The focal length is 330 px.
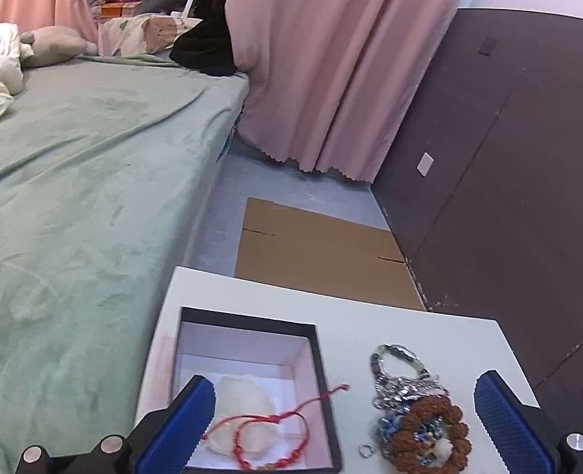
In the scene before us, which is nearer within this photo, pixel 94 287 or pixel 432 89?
pixel 94 287

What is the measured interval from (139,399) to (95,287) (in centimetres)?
12.9

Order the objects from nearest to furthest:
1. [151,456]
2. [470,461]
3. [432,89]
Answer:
[151,456] < [470,461] < [432,89]

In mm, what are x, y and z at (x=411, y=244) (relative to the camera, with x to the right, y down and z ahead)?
(506, 27, 1335)

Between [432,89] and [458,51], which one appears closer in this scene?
[458,51]

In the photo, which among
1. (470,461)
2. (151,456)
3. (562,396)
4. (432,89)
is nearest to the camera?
(151,456)

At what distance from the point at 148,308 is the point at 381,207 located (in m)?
1.535

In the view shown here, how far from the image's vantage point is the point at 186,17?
1.349 m

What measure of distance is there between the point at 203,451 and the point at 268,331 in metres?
0.105

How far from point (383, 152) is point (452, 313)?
1001mm

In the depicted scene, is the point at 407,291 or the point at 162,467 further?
the point at 407,291

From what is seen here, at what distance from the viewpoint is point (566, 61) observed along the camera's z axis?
2.076 feet

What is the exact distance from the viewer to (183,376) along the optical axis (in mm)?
239

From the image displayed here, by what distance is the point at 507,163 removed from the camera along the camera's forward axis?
0.860m

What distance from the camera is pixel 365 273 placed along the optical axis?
1.209 meters

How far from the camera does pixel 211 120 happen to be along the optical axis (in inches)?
29.76

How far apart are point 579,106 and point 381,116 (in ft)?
3.333

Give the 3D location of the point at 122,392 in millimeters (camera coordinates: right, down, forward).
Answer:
(-142, 117, 219)

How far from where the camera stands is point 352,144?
165.3cm

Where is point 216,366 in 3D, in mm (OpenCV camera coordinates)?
(-66, 106, 256)

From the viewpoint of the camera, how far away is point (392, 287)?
118.1cm

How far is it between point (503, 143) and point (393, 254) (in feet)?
2.203

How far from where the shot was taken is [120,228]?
368 millimetres
